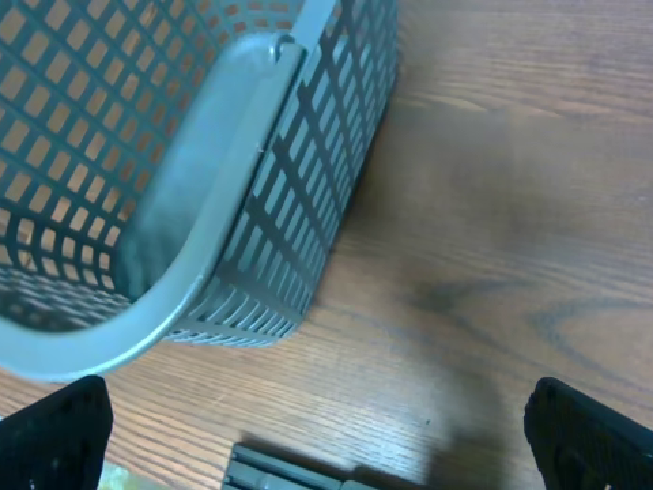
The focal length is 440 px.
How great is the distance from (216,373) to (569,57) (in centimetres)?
49.4

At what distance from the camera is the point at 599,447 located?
0.073 metres

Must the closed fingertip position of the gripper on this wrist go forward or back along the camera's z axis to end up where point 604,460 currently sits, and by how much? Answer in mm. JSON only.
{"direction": "back", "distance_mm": 23}

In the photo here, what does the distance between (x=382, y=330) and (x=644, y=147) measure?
0.301 meters

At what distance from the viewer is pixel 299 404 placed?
412 mm

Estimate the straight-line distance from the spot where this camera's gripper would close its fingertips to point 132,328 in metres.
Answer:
0.096

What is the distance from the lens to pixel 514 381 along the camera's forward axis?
1.244 ft

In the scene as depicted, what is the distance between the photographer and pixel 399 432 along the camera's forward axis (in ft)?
1.265

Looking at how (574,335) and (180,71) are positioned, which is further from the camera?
(180,71)

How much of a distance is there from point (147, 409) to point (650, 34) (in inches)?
25.39

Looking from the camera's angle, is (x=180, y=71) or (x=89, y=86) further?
(x=180, y=71)

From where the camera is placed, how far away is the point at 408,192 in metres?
0.460

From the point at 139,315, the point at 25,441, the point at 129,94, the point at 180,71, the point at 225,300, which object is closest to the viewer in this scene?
the point at 25,441

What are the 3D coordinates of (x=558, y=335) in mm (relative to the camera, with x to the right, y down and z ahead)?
(199, 78, 384)

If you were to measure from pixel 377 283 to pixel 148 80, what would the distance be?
317mm

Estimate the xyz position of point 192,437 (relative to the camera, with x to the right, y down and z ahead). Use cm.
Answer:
(-13.1, 18.7, 42.4)

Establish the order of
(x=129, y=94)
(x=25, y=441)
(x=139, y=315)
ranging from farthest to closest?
(x=129, y=94) > (x=139, y=315) > (x=25, y=441)

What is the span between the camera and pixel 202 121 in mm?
529

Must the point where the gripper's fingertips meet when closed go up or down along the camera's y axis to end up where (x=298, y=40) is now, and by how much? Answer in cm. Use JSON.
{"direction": "up", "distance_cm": 13.7}

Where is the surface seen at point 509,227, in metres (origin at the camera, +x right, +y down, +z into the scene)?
(0.174, -0.016, 0.425)

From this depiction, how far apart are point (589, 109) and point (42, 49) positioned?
505 mm

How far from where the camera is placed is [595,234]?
40.5cm

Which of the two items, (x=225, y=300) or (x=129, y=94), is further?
(x=129, y=94)

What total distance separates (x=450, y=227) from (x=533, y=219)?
0.250 ft

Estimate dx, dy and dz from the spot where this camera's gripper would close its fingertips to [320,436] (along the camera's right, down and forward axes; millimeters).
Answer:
(-3, 139, 303)

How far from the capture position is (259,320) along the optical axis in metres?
0.306

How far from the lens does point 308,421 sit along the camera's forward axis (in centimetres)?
40.6
